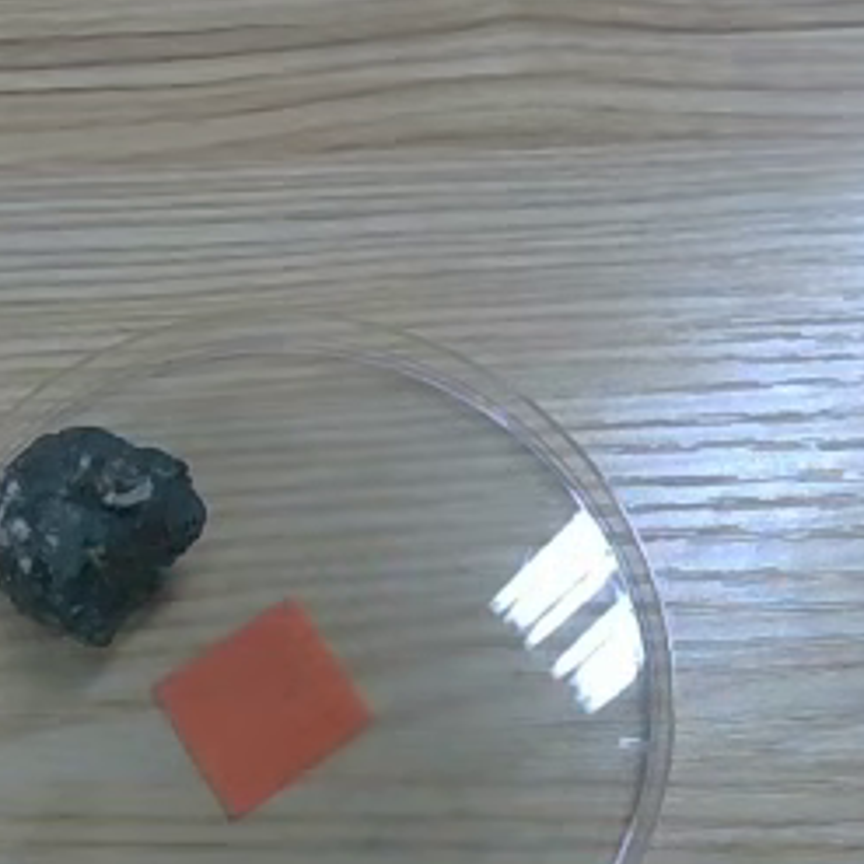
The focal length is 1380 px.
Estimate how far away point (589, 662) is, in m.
0.17
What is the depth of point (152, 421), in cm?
17.9
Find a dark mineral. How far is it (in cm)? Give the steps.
Pixel: (92, 529)
Edges: (21, 613), (141, 445)
Size in pixels = sqrt((141 - 21)**2 + (613 - 445)**2) = 206 px
Real size ~ 2.4 cm
Depth = focal length * real size / size in pixels = 1380 * 2.4 / 206 = 16.1 cm
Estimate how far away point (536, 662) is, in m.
0.17
